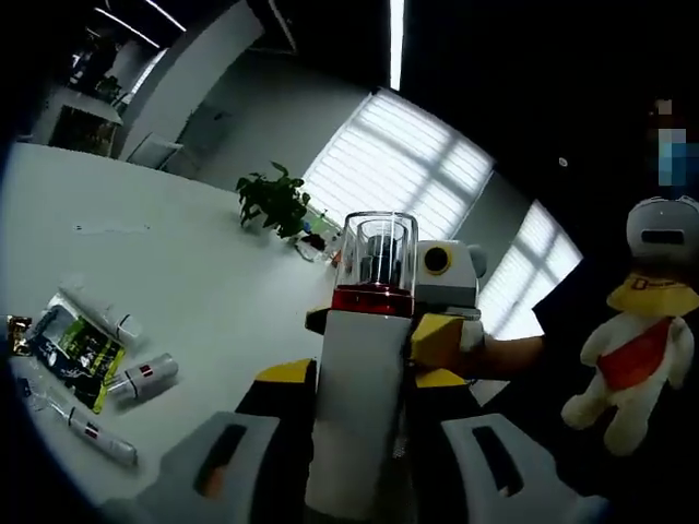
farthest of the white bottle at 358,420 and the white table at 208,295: the white table
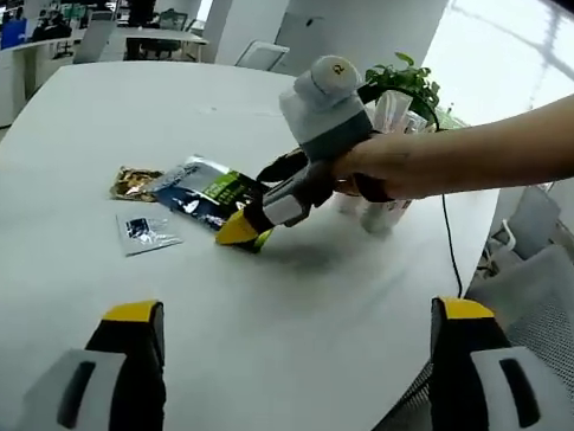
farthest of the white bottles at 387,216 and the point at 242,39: the point at 242,39
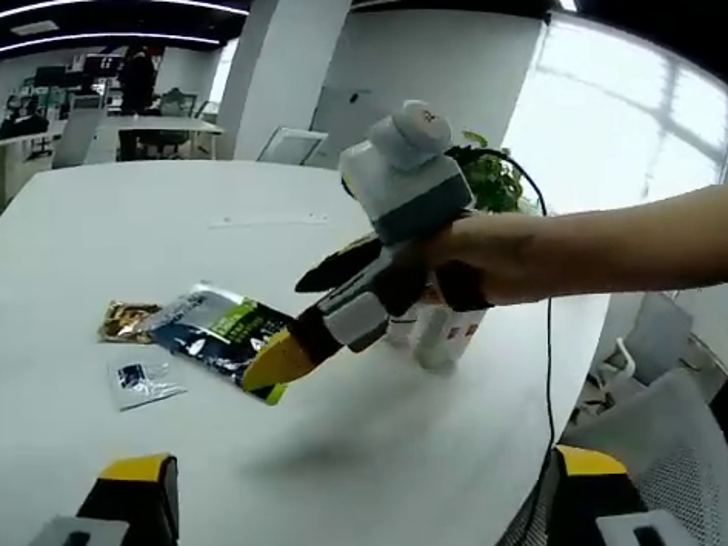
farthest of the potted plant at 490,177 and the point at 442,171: the potted plant at 490,177
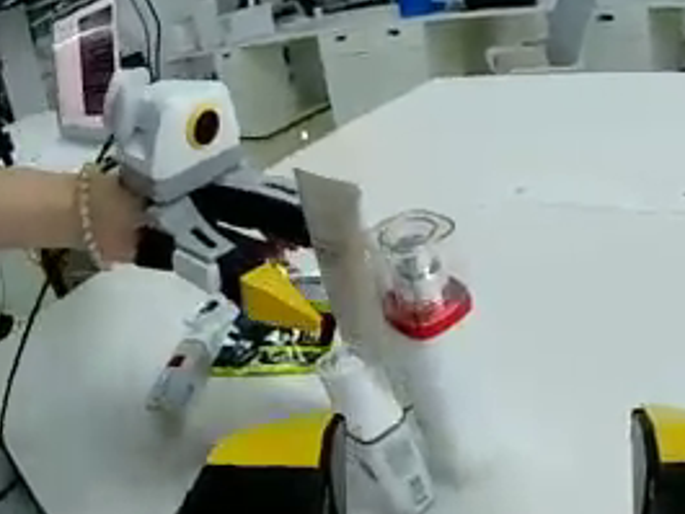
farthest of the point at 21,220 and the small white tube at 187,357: the small white tube at 187,357
